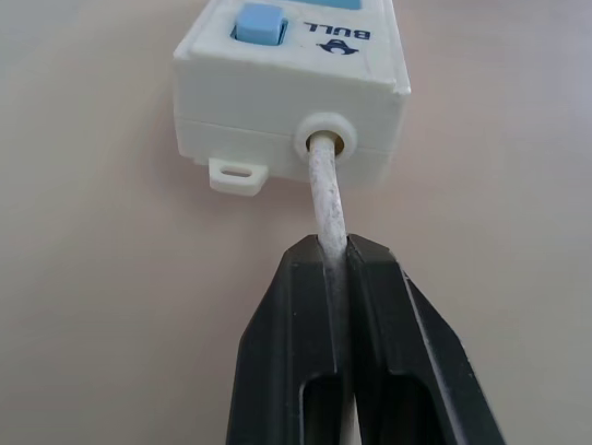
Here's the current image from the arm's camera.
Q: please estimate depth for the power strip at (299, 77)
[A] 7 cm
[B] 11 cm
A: B
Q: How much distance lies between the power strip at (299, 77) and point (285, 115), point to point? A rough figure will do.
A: 1 cm.
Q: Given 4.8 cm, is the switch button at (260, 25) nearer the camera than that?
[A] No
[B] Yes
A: A
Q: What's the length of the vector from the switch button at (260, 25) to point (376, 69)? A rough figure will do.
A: 3 cm.
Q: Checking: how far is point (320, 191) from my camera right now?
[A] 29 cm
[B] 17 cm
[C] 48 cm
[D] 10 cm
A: D
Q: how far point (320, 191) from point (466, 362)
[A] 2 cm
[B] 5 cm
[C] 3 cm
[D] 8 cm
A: B
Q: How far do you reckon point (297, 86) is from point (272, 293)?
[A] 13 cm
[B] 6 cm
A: B
